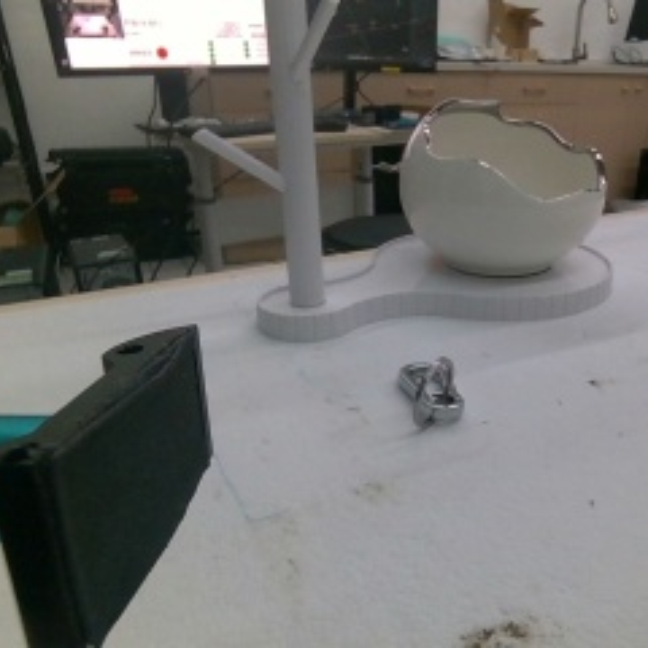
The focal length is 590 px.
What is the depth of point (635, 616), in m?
0.157
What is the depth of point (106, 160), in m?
2.191
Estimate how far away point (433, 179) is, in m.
0.356
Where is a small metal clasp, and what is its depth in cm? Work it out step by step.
Position in the image: (427, 392)
Endpoints: (407, 400), (454, 386)
Apparent span = sqrt((454 - 407)^2 + (400 - 386)^2) = 49 px
Real span ≈ 2.2 cm
Distance from the camera = focal length * real span / apparent span = 590 * 2.2 / 49 = 26.5 cm
